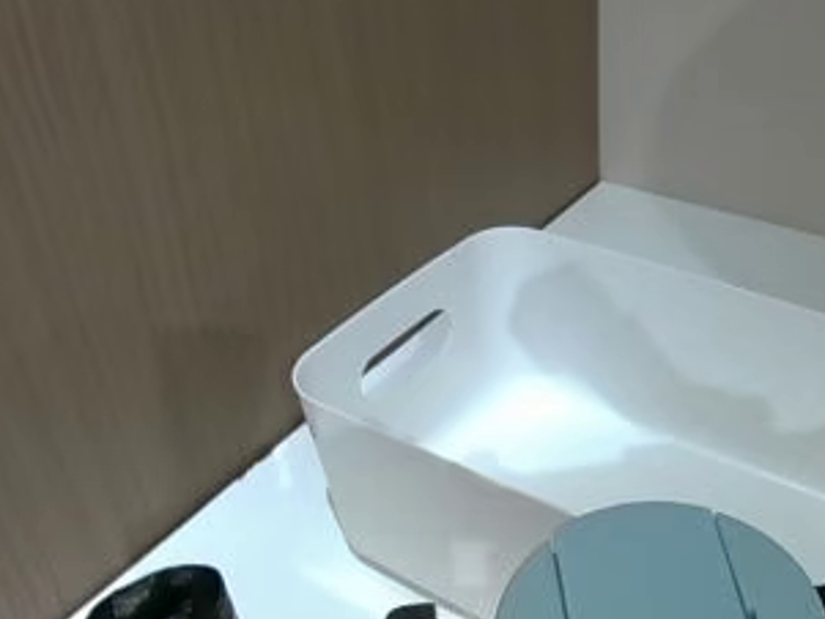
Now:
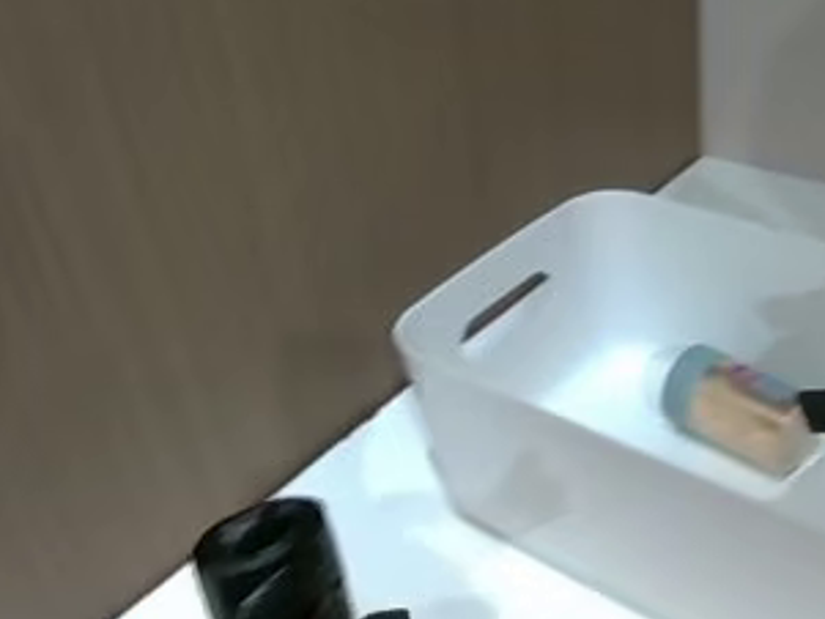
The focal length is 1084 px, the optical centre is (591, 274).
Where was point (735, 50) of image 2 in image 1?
[632, 79]
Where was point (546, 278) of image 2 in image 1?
[443, 314]
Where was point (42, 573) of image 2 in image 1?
out of view
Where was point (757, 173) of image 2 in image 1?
[653, 200]
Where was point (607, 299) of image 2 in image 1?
[505, 334]
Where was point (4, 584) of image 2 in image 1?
out of view
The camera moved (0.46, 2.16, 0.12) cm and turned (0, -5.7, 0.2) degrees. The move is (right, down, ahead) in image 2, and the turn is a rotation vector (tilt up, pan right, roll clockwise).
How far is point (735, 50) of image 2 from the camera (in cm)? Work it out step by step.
In image 1: (632, 79)
Lens distortion: small
With the camera's turn undone = (632, 79) rotated by (0, 5.7, -0.2) degrees = (740, 77)
Shift in y = 77 − 50 = 27 px
Pixels from centre = 77 − 274 = -197 px
Depth = (focal length × move down − pixels from centre × move ahead) / shift = (1084 × 2.16 − (-197) × 0.12) / 27 = (2341.44 − (-23.64)) / 27 = 2365.08 / 27 = 87.6 cm
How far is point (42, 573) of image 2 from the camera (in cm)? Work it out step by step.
In image 1: out of view, so can't triangulate
Depth by eye ≈ 51.6 cm
